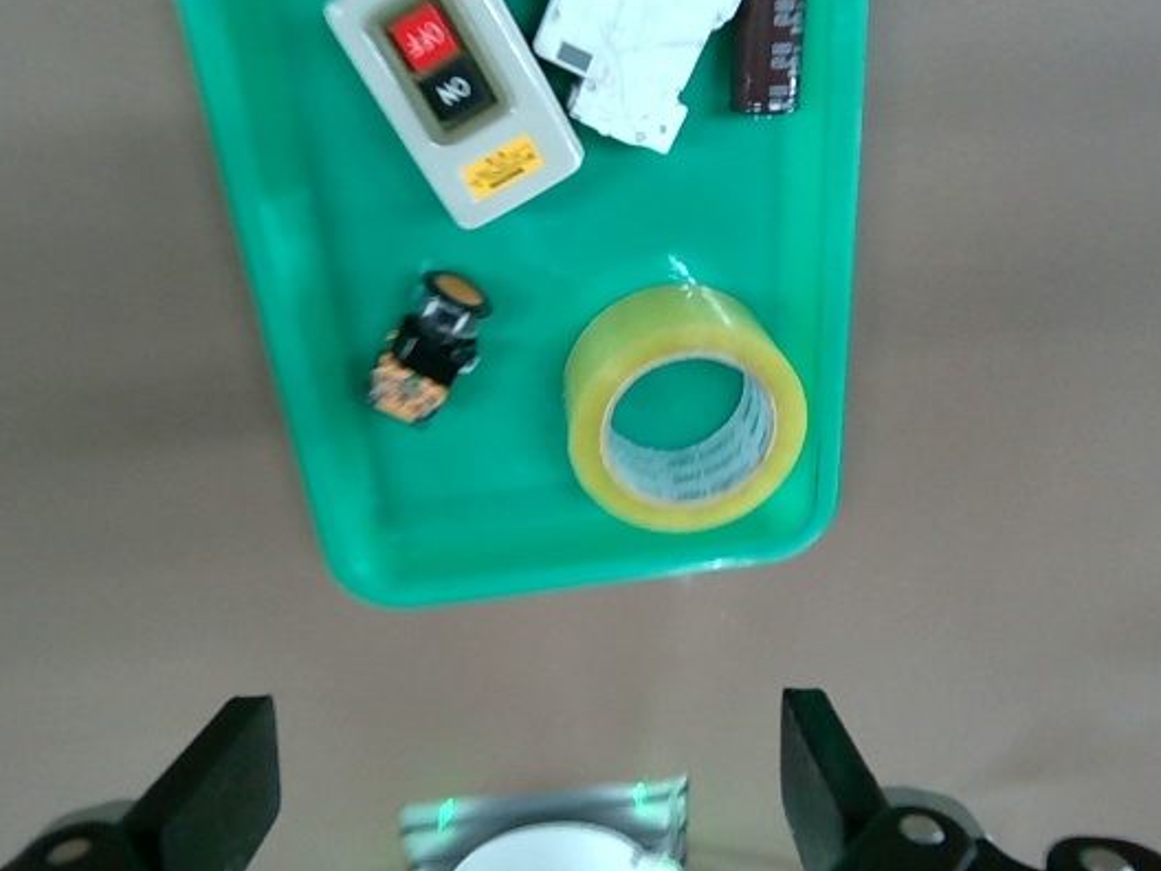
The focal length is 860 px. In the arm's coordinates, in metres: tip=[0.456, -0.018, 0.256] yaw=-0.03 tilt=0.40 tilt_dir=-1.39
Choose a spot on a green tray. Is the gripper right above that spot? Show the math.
Green tray: pixel (460, 509)
Spot straight below the gripper: (512, 264)
Offset right in the image ~ -0.034 m
Offset up in the image ~ -0.132 m
Image right, in the arm's axes = (cos(yaw), sin(yaw)) = (cos(-0.03), sin(-0.03)) = (1.000, -0.030)
Image up, in the arm's axes = (-sin(yaw), cos(yaw)) = (0.030, 1.000)
Move = offset right * image right + offset up * image up = -0.034 * (1.000, -0.030) + (-0.132) * (0.030, 1.000) = (-0.038, -0.131) m
New position = tip + move = (0.456, -0.018) + (-0.038, -0.131) = (0.418, -0.149) m
Length of the move = sqrt((-0.038)**2 + (-0.131)**2) = 0.136 m
Lined up (within 0.02 m)? 0.136 >= 0.02, so no
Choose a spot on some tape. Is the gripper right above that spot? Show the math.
Tape: pixel (704, 484)
Spot straight below the gripper: (512, 264)
Offset right in the image ~ 0.087 m
Offset up in the image ~ -0.104 m
Image right, in the arm's axes = (cos(yaw), sin(yaw)) = (cos(-0.03), sin(-0.03)) = (1.000, -0.030)
Image up, in the arm's axes = (-sin(yaw), cos(yaw)) = (0.030, 1.000)
Move = offset right * image right + offset up * image up = 0.087 * (1.000, -0.030) + (-0.104) * (0.030, 1.000) = (0.084, -0.107) m
New position = tip + move = (0.456, -0.018) + (0.084, -0.107) = (0.540, -0.125) m
Length of the move = sqrt(0.084**2 + (-0.107)**2) = 0.136 m
Lined up (within 0.02 m)? 0.136 >= 0.02, so no
